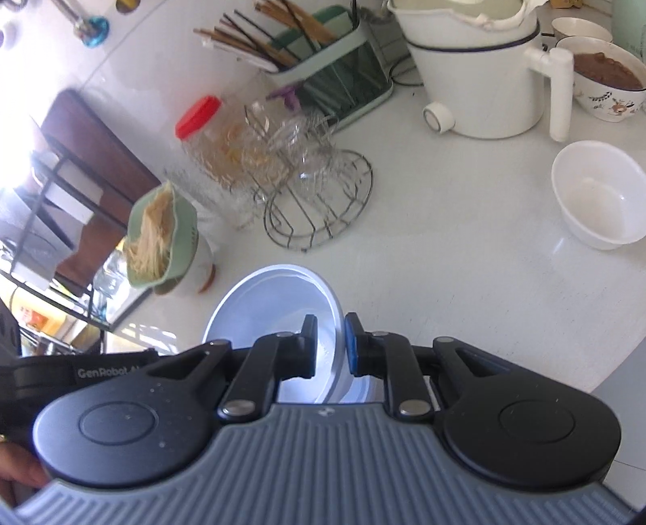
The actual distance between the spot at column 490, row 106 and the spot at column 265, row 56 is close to three hundred millimetres.
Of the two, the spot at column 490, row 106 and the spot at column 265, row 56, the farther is the spot at column 265, row 56.
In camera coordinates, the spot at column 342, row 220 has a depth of three hundred sixty millimetres.
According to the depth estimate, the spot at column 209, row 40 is three hundred six millimetres from the camera.
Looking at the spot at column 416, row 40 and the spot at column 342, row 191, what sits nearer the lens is the spot at column 416, row 40.
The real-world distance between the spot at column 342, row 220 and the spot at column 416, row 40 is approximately two hundred thirty-one millimetres.
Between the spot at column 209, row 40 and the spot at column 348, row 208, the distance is two hundred ninety-nine millimetres.
